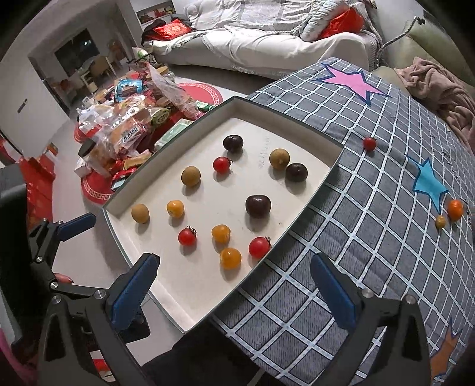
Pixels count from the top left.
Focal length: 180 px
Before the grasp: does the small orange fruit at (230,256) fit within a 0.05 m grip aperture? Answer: yes
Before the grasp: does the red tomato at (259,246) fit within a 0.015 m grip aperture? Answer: no
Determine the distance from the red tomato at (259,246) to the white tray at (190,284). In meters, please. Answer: roughly 0.091 m
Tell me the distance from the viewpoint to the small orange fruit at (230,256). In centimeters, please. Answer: roughly 18.0 cm
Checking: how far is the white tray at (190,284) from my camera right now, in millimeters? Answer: roughly 189 mm
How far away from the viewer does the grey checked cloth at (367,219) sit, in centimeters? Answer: roughly 18.8 cm
